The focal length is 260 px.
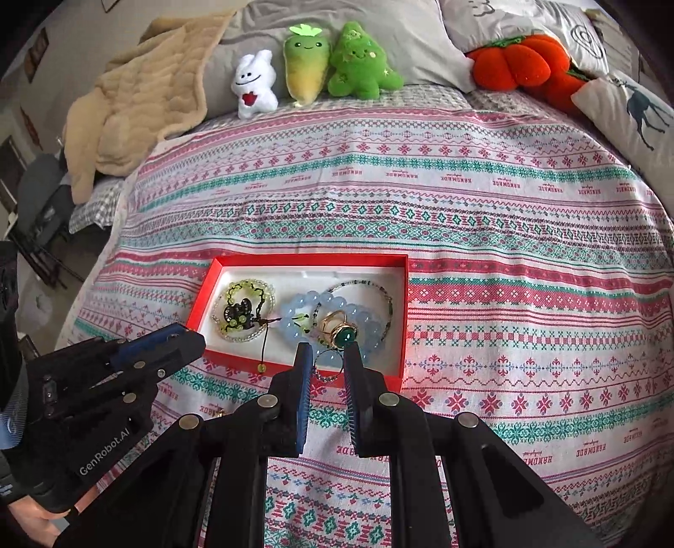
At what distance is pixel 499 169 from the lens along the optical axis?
10.49 inches

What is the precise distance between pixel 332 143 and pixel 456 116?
206 millimetres

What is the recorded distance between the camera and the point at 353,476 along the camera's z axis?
0.512 feet

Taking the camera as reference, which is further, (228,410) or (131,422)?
(228,410)

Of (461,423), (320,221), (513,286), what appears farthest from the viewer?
(320,221)

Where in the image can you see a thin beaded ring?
[328, 366]

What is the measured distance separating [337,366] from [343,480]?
0.308 ft

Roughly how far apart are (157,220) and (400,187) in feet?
1.340

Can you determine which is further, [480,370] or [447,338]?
[447,338]

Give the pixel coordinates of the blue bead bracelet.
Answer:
[295,312]

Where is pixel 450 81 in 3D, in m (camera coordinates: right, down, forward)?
(0.322, -0.540, 0.472)

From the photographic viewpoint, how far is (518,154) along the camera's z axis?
0.867 ft

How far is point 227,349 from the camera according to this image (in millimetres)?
205

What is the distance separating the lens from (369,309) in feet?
0.642

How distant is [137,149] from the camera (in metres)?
0.636

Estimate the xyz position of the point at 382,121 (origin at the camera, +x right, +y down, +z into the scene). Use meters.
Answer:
(0.083, -0.254, 0.340)

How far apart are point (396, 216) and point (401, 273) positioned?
0.331ft

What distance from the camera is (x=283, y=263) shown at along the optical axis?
22.7 cm

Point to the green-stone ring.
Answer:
(342, 333)

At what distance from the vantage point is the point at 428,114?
328 millimetres
